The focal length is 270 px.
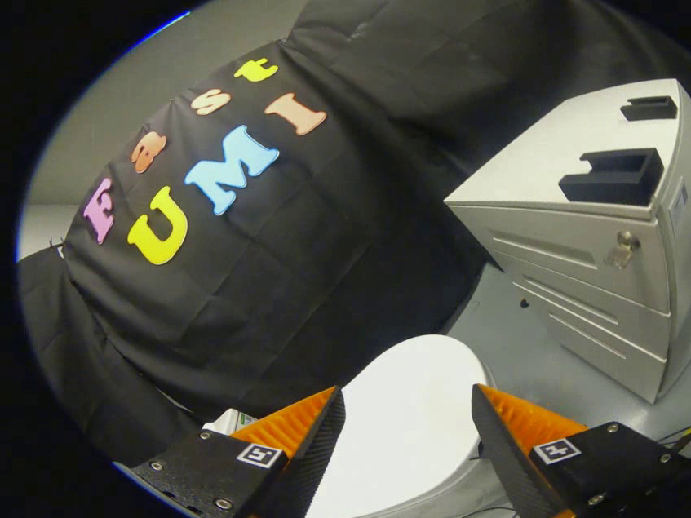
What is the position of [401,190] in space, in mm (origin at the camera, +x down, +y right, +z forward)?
(-345, 231, 1112)

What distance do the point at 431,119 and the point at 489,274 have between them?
85.2 centimetres

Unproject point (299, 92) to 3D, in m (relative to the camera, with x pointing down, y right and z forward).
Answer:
(-0.890, -0.278, 1.021)

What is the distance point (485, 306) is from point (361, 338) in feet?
1.805

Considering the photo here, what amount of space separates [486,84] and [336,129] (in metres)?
0.658

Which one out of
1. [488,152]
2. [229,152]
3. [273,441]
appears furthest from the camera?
[229,152]

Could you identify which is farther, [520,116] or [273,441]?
[520,116]

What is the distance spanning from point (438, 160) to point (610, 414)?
115.7 cm

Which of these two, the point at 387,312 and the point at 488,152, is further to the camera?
the point at 387,312

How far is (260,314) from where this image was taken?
1.011 m

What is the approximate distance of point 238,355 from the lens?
992 millimetres

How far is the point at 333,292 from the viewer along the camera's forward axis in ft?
3.464

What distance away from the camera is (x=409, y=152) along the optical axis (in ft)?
3.371

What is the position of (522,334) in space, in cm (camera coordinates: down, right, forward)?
(28.7, 57.8, 71.4)

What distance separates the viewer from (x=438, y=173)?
3.378 ft

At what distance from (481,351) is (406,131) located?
1045mm

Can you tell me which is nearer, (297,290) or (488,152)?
(488,152)

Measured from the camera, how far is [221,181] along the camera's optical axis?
38.68 inches

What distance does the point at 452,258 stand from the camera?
1162 mm

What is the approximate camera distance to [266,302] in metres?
1.015

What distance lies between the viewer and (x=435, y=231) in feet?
3.744

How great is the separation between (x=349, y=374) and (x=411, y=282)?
1.780 feet

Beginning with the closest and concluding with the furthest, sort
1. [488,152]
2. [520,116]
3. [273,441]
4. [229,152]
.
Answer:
[273,441]
[520,116]
[488,152]
[229,152]
